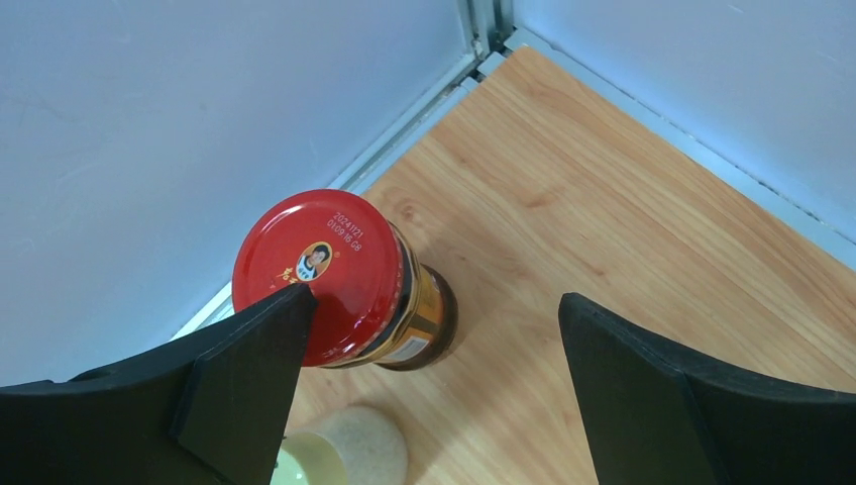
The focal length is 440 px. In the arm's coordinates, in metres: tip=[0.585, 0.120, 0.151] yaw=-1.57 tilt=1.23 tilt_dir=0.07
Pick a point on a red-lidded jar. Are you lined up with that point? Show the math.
Red-lidded jar: at (322, 243)
Spot straight below the gripper: (473, 348)
Error right in the image ~ -0.039 m
Error up in the image ~ 0.020 m
Image right, in the arm's axes = (cos(yaw), sin(yaw)) = (cos(-1.57), sin(-1.57)) = (0.001, -1.000)
Image up, in the arm's axes = (-sin(yaw), cos(yaw)) = (1.000, 0.001)
Move = error right * image right + error up * image up = -0.039 * (0.001, -1.000) + 0.020 * (1.000, 0.001) = (0.020, 0.039) m
Target = tip + move = (0.585, 0.120) + (0.020, 0.039) = (0.605, 0.159) m
Length of the move = sqrt(0.020**2 + 0.039**2) = 0.044 m
Lined up (within 0.02 m)? 0.044 >= 0.02, so no
